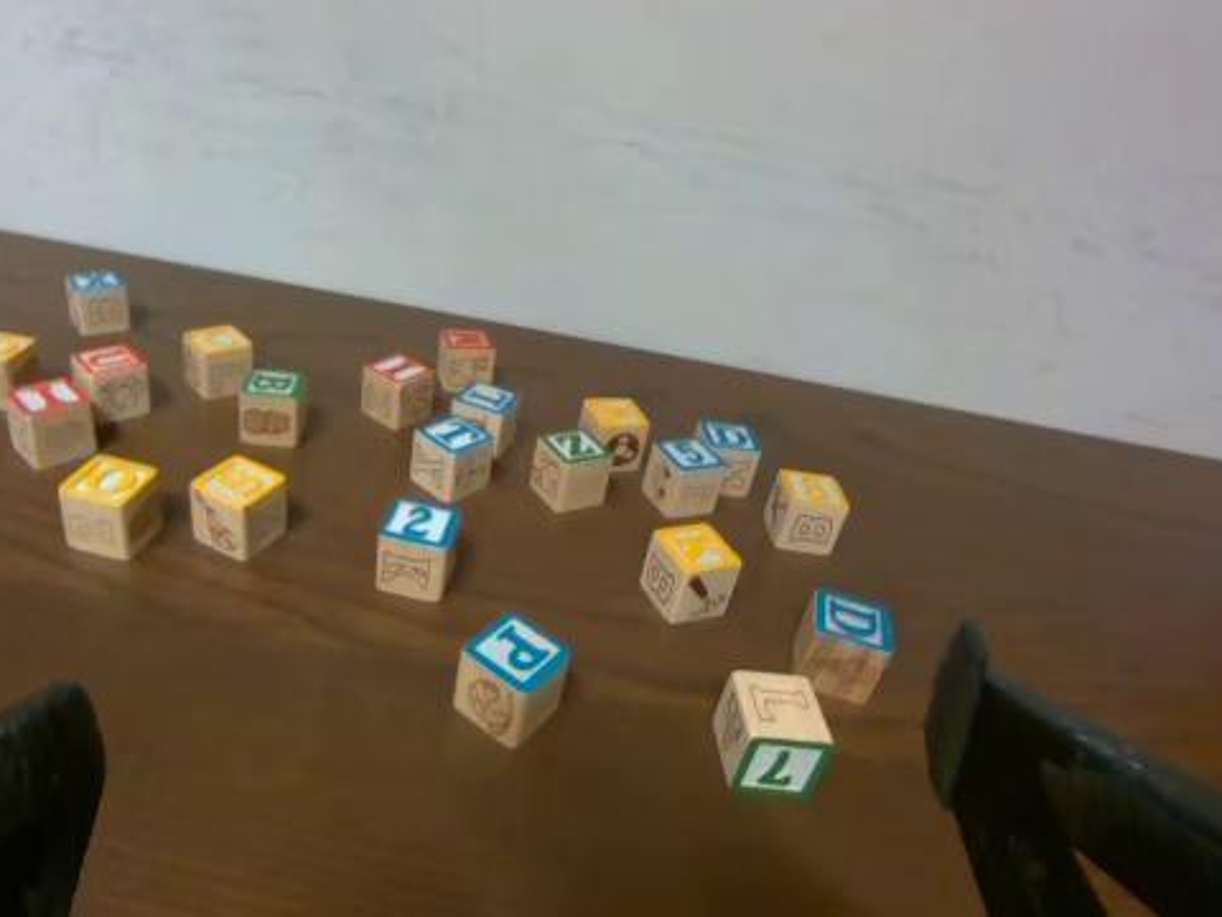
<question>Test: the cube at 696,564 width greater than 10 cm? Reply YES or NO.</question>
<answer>NO</answer>
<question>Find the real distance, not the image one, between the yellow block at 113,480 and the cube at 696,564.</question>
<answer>around 252 mm</answer>
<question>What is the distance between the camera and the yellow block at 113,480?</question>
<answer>around 349 mm</answer>
